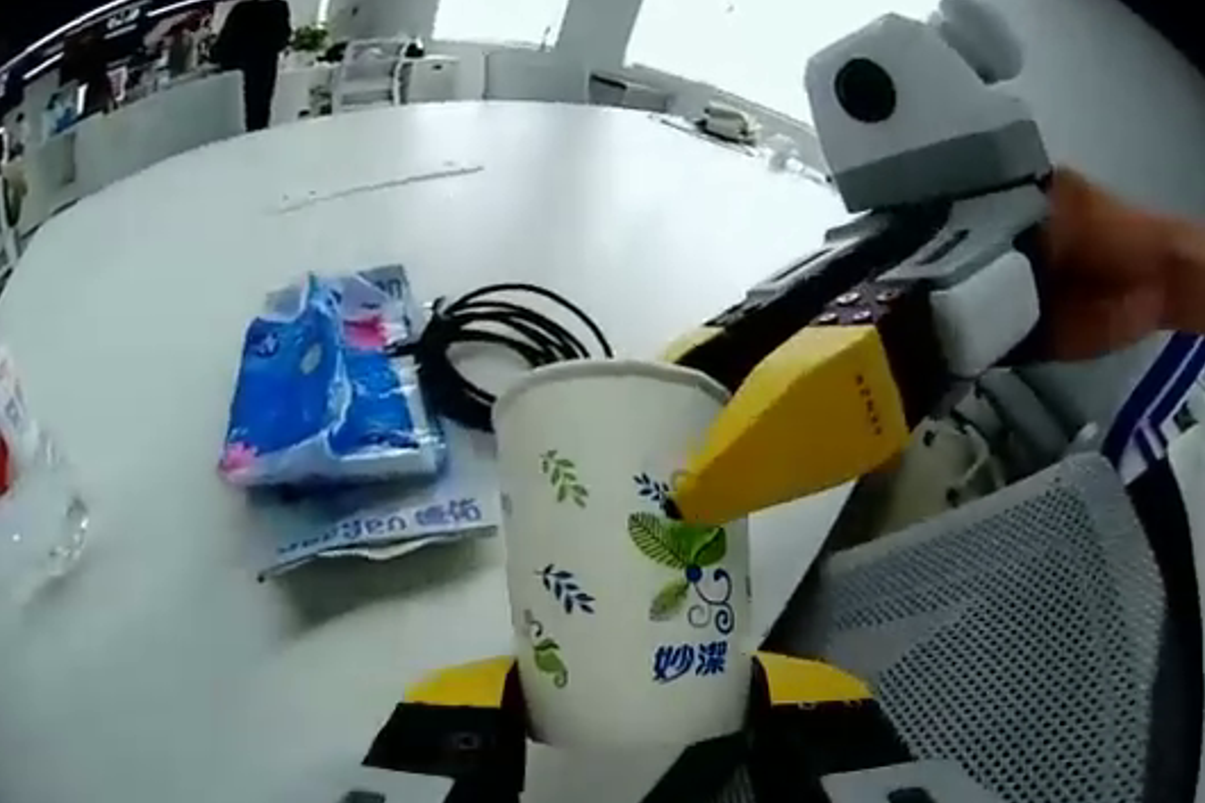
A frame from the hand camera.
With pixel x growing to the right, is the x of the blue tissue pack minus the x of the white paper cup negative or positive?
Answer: negative
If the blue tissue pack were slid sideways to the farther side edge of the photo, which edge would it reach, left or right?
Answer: right
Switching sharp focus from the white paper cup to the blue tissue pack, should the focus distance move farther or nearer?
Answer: farther
